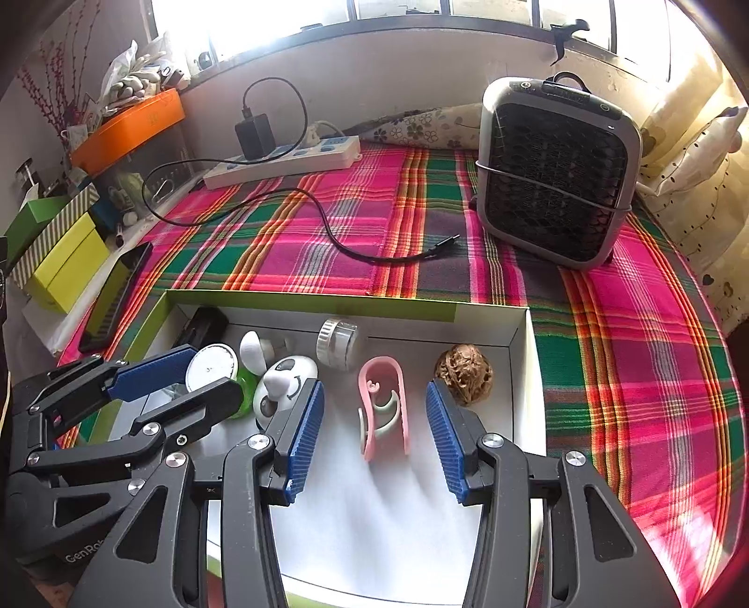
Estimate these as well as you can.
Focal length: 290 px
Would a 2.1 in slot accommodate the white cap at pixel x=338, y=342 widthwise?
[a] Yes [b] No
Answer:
a
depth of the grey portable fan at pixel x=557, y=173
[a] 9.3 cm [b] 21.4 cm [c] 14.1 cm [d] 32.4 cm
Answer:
c
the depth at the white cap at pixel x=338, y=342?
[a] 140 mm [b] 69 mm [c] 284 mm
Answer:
a
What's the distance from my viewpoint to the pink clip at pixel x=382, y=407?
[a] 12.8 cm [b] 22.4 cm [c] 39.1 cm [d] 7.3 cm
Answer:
a
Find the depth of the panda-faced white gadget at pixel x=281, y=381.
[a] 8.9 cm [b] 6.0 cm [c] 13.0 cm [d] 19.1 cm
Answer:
c
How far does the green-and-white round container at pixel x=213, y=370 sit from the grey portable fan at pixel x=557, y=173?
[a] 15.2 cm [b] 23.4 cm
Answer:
b
